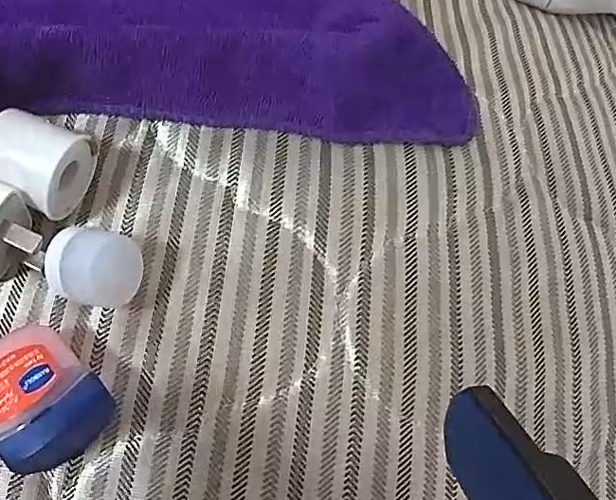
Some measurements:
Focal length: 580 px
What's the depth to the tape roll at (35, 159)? Roughly 6.4 inches
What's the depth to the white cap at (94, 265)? Roughly 6.0 inches
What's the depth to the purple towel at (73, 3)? Roughly 8.7 inches
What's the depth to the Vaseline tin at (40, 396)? Roughly 5.4 inches
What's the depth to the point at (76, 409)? Roughly 5.5 inches
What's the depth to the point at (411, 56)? Roughly 7.9 inches
